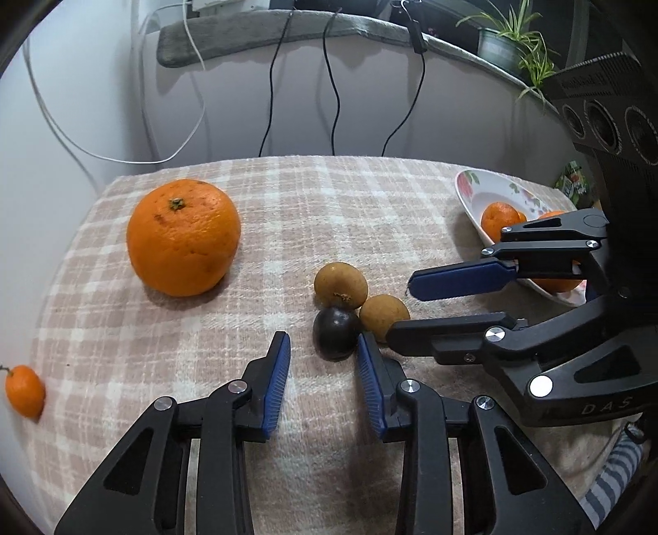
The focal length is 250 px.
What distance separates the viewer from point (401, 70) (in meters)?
0.321

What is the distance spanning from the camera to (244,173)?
22.3 cm

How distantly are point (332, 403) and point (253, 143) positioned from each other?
1.410 ft

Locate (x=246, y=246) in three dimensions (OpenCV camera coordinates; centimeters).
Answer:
(-5.3, -1.9, 16.6)

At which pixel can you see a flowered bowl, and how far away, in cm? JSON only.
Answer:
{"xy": [477, 191], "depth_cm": 21.4}

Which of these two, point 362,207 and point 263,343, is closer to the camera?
point 263,343

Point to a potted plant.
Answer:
(502, 41)

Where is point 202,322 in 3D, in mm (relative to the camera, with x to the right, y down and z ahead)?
(-67, 27, 127)

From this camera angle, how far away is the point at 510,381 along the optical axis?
5.7cm

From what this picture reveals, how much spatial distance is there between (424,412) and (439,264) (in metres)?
0.135

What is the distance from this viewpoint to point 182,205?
11.1 centimetres

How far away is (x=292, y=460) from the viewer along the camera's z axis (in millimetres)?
88

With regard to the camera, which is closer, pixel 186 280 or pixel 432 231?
pixel 186 280

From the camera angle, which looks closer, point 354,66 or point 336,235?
point 336,235

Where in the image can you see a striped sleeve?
(617, 473)

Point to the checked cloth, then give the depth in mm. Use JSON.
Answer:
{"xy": [329, 198], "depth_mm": 207}

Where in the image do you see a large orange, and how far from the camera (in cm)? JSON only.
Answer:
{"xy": [183, 238], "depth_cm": 10.8}

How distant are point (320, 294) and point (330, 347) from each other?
0.029 meters

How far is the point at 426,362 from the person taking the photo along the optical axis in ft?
0.409

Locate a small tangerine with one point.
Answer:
(25, 391)

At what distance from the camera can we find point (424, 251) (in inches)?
7.07

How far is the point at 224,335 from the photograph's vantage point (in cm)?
12.4

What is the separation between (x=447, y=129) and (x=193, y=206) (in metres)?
0.526
